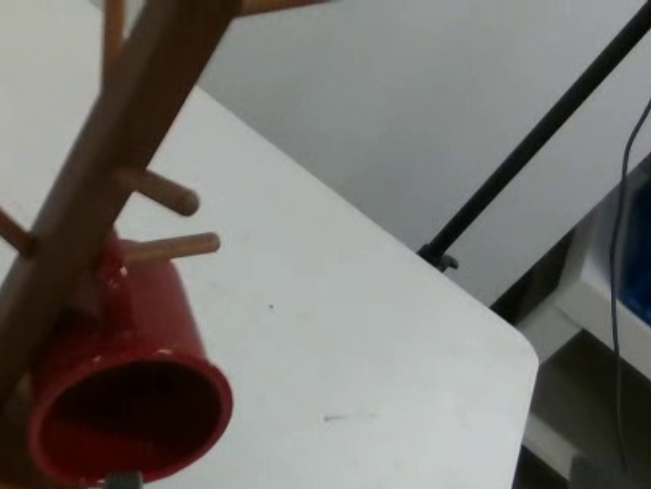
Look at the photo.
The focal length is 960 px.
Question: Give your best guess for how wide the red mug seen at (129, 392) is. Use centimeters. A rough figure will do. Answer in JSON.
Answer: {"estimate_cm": 10}

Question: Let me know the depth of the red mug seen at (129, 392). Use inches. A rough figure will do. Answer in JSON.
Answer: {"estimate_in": 20}

